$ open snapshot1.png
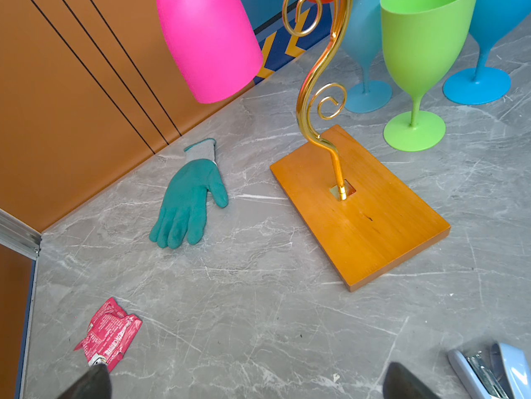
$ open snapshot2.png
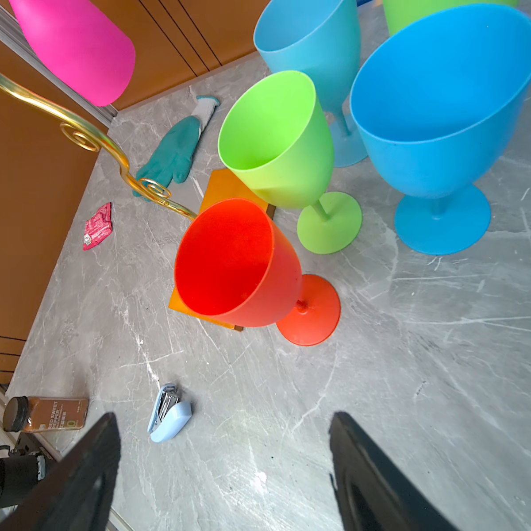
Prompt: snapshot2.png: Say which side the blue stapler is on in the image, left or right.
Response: left

